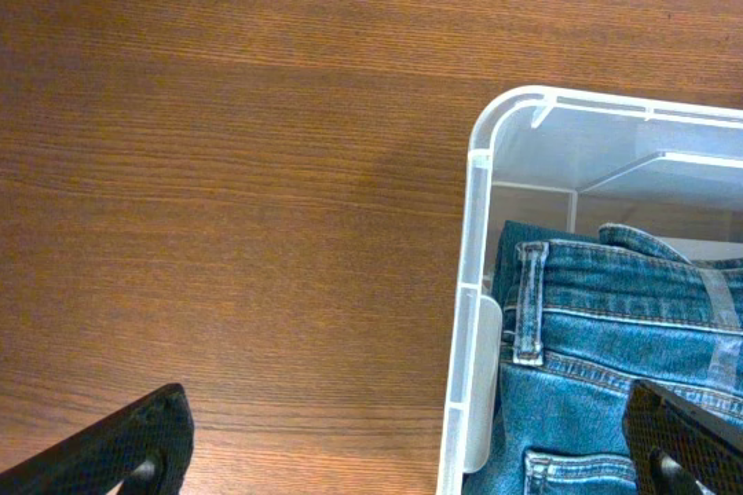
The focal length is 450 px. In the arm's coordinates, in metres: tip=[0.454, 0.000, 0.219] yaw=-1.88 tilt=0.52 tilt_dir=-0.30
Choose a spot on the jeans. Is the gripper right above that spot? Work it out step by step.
Jeans: pixel (727, 329)
Spot straight below the gripper: (409, 315)
Gap right in the picture ~ 0.154 m
Gap up in the picture ~ 0.003 m
Picture right, in the arm's axes = (cos(yaw), sin(yaw)) = (cos(-1.88), sin(-1.88)) = (-0.304, -0.953)
Picture up, in the arm's axes = (-sin(yaw), cos(yaw)) = (0.953, -0.304)
Move = gap right * picture right + gap up * picture up = 0.154 * (-0.304, -0.953) + 0.003 * (0.953, -0.304) = (-0.044, -0.148) m
Target = tip + move = (0.454, 0.000) + (-0.044, -0.148) = (0.410, -0.148) m
Distance to move = sqrt((-0.044)**2 + (-0.148)**2) = 0.154 m
Lined up (within 0.02 m)? 0.154 >= 0.02, so no
